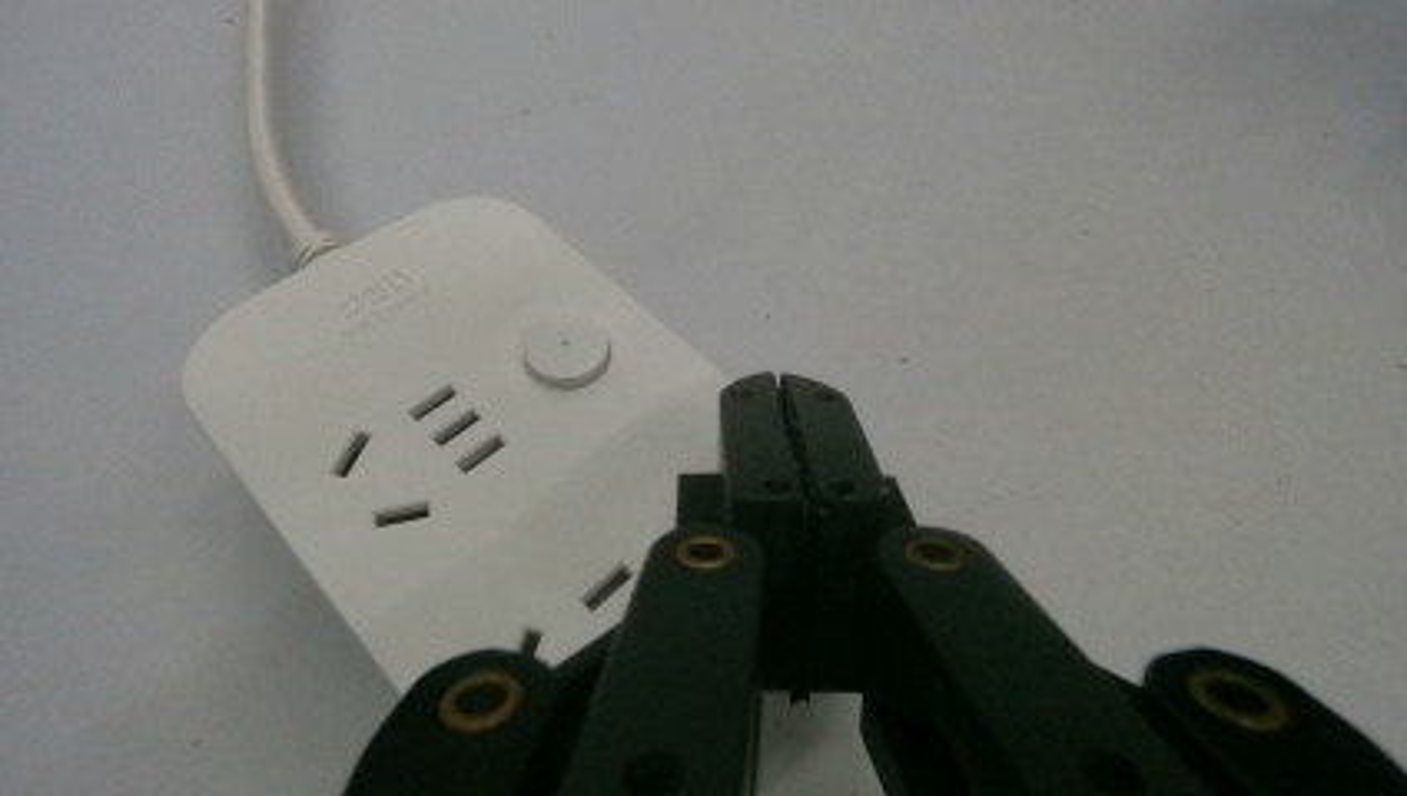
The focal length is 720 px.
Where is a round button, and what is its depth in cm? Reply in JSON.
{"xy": [569, 339], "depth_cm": 12.1}
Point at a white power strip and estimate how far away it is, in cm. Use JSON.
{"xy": [456, 406], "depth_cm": 11.4}
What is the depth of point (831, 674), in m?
0.081
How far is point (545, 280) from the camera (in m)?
0.130
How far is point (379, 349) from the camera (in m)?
0.119
